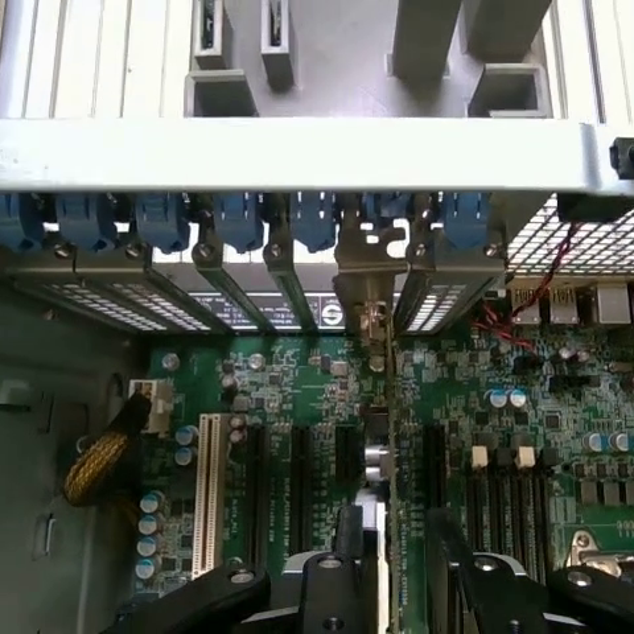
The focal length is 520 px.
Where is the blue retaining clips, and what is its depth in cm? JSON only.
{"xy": [238, 218], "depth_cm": 13.5}
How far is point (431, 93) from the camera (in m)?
0.300
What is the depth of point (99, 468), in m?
0.177
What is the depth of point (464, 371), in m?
0.251
